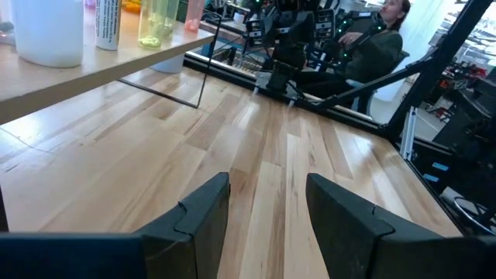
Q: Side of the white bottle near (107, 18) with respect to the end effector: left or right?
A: left
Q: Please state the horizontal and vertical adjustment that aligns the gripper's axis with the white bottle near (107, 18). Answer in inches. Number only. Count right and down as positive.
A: [-4.9, -3.1]
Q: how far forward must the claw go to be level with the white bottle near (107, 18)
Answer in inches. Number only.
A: 4.8
